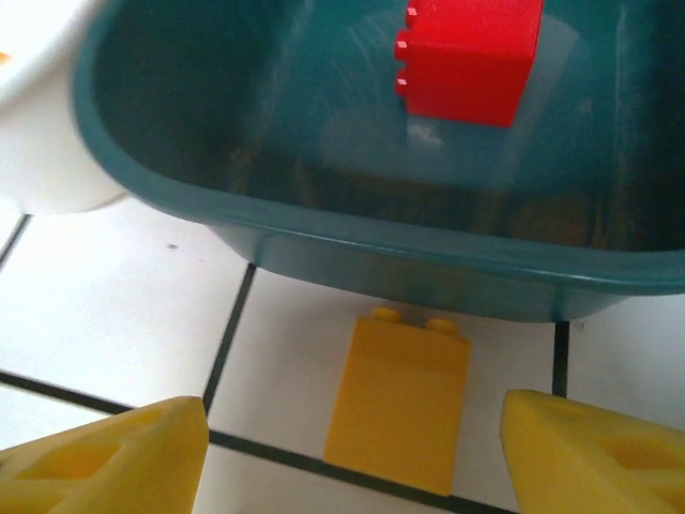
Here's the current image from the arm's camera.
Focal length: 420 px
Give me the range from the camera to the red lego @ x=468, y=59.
Depth: 13.1 cm.

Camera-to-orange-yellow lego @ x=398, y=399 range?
It's roughly 10.8 cm from the lens.

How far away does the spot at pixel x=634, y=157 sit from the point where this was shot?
The spot at pixel x=634, y=157 sits about 13.8 cm away.

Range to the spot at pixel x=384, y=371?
I'd estimate 11.1 cm.

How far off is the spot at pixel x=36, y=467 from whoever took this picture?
The depth is 6.5 cm.

